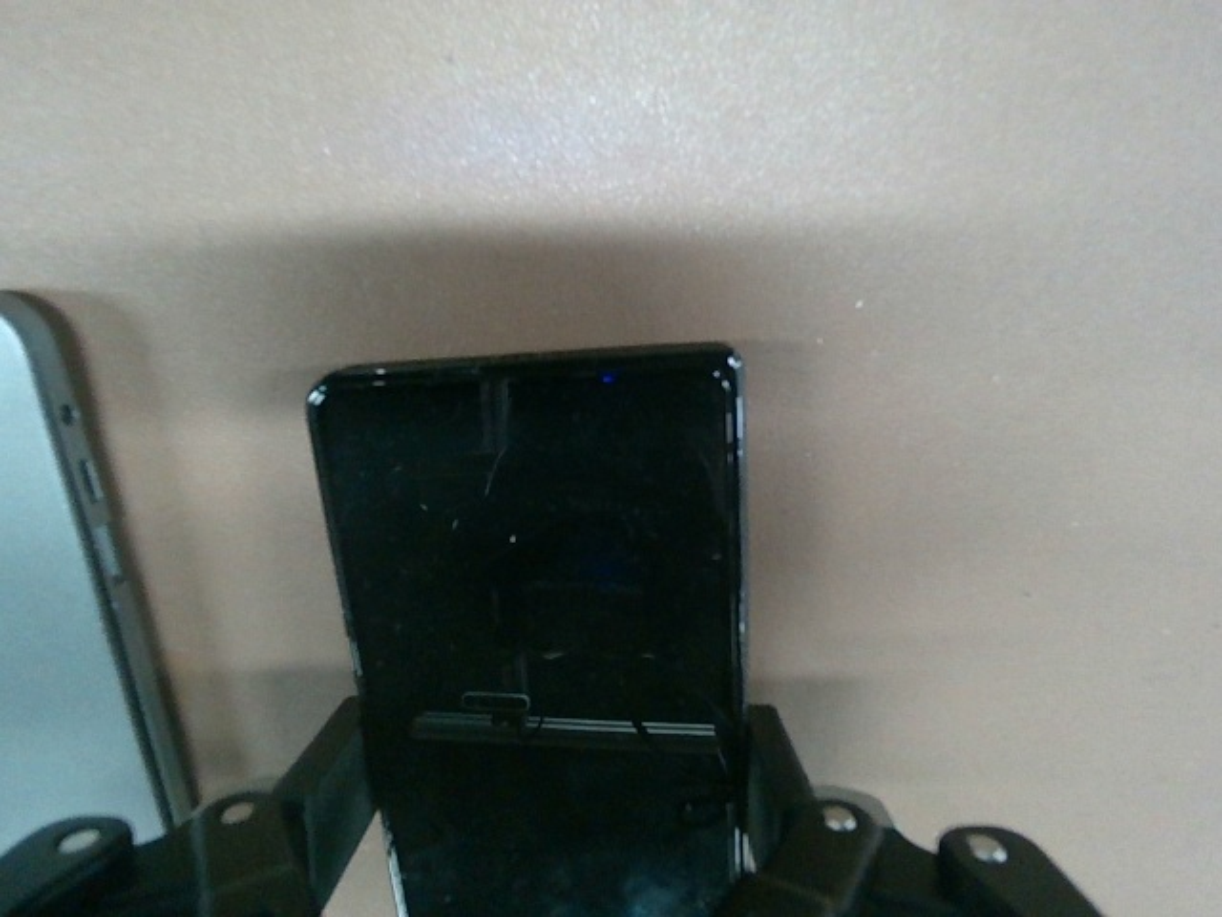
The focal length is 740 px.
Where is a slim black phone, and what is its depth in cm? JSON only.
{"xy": [537, 514], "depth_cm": 12.1}
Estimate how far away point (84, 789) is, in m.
0.147
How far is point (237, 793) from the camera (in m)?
0.114
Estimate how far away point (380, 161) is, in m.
0.119
